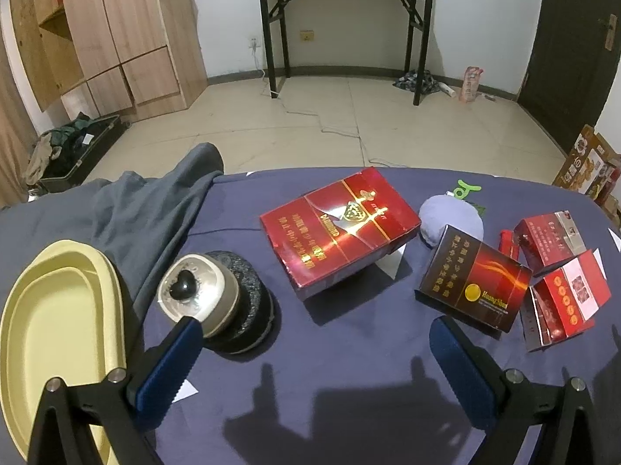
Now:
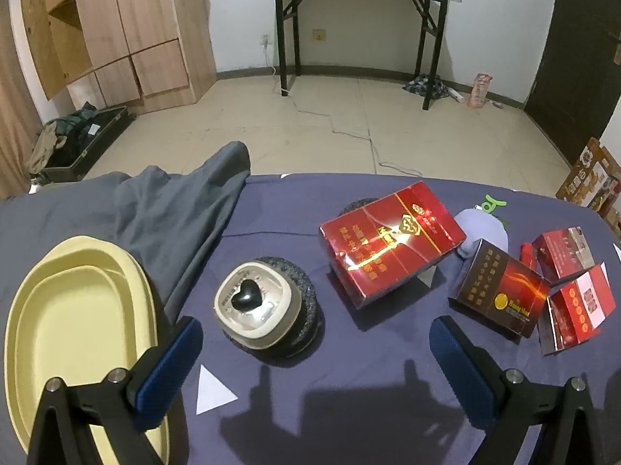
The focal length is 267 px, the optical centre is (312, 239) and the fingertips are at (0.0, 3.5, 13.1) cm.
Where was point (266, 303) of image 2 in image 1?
[200, 293]
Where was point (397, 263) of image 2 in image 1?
[338, 252]
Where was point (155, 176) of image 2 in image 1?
[131, 180]
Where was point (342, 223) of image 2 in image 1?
[282, 213]
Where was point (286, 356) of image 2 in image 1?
[240, 350]
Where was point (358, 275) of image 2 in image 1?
[294, 265]
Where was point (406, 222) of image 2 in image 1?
[352, 209]
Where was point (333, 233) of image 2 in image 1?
[272, 223]
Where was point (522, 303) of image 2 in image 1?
[498, 294]
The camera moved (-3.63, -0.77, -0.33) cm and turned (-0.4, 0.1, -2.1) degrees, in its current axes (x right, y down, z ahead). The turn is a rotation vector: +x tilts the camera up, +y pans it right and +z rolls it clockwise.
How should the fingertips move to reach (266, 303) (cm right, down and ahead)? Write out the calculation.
Same point in image 1: (200, 293)
Lens distortion: too large to triangulate
Estimated depth: about 13.1 cm
Right of the camera: about -2.4 cm
Down from the camera: about 3.3 cm
From the fingertips = (right, down, depth) - fingertips = (-2.4, 3.3, 13.1) - (0.0, 3.5, 13.1) = (-2.4, -0.2, 0.0) cm
Between the fingers? maybe
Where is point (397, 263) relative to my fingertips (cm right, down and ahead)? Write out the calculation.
Same point in image 1: (338, 252)
Lens distortion: small
With the camera's turn undone = (338, 252) rotated by (0.4, -0.1, 2.1) degrees = (337, 251)
Shift in x = 337 - 397 = -60 px
Pixels from centre = 337 - 312 = 25 px
Depth = (focal length * move right - pixels from centre * move ahead) / shift = (267 * (-3.63) - 25 * (-0.33)) / (-60) = (-969.21 - (-8.25)) / (-60) = -960.96 / (-60) = 16.0 cm
Right of the camera: about 5.3 cm
Down from the camera: about 1.5 cm
From the fingertips = (right, down, depth) - fingertips = (5.3, 1.5, 16.0) - (0.0, 3.5, 13.1) = (5.3, -2.0, 2.9) cm
Between the fingers? no
